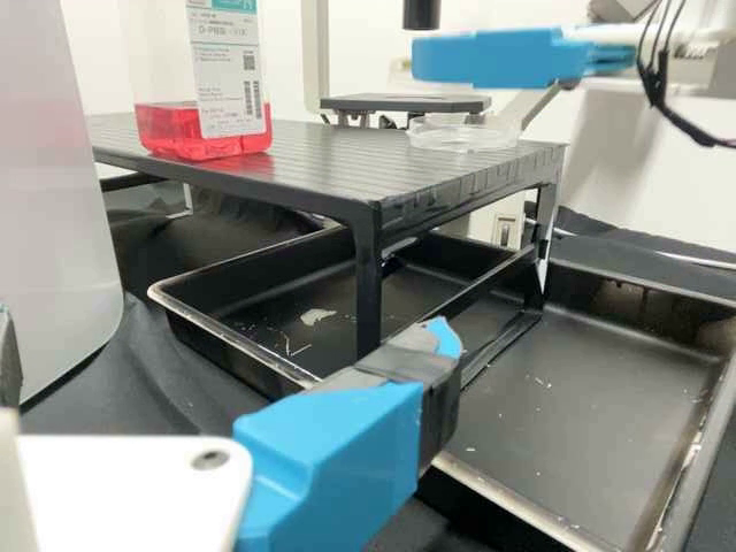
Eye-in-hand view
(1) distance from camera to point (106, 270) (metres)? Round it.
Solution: About 0.39 m
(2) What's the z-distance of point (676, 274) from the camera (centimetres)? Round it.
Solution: About 53 cm
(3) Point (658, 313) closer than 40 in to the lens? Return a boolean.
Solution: True
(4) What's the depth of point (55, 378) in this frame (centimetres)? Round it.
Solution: About 35 cm
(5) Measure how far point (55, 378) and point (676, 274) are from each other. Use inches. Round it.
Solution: About 22 in
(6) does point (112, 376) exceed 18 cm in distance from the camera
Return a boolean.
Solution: True
